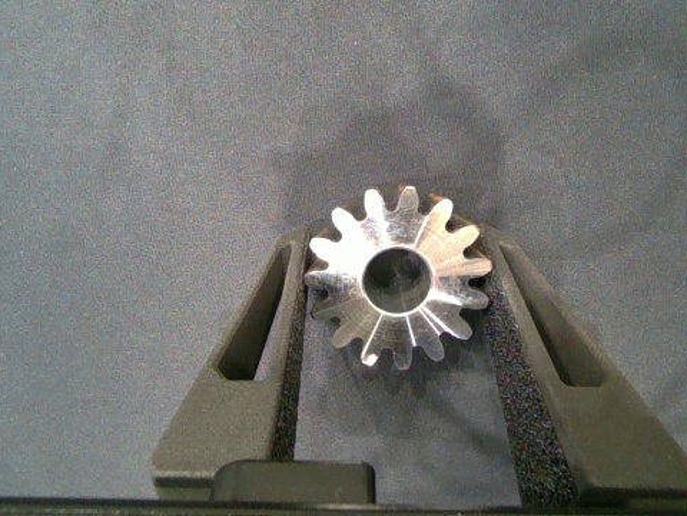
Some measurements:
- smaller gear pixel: column 398, row 281
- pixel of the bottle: Bottle not visible.
